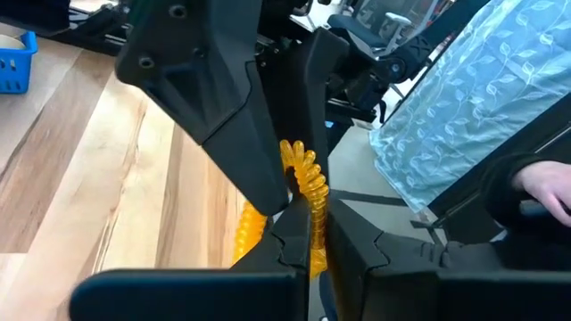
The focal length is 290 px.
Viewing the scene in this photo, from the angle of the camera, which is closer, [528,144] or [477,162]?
[528,144]

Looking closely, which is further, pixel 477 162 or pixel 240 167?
pixel 477 162

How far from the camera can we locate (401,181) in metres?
2.006

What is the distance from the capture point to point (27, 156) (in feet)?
0.857

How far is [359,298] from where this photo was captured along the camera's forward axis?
6.0cm

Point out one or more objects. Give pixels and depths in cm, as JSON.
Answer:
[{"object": "orange coil", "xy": [307, 193], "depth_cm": 10.5}]

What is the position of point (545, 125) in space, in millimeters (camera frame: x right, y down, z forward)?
(1260, -182, 1393)

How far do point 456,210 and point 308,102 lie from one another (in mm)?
1995

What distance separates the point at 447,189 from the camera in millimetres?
1810

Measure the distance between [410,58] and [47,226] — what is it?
1.808 feet

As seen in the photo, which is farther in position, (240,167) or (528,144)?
(528,144)

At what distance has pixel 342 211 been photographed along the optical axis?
90 millimetres

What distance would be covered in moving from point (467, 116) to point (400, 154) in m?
0.493

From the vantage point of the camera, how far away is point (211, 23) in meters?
0.095

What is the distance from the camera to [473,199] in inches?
67.91

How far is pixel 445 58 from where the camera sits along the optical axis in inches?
72.81

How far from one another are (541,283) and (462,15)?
576mm

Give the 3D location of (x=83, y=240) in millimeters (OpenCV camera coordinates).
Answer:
(-166, 63, 232)
